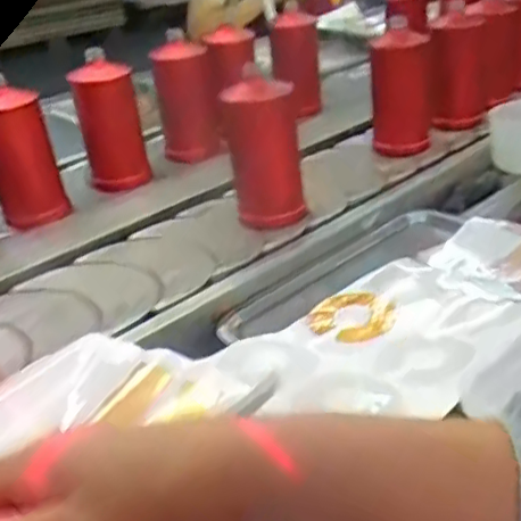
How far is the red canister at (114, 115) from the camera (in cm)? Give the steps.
Edges: (95, 59), (127, 190)
Actual span ≈ 19.3 cm
Span in the image = sqrt((127 - 95)^2 + (190 - 59)^2) = 135 px
Focal length ≈ 680 px
Depth = focal length * actual span / span in the image = 680 * 19.3 / 135 = 97.2 cm
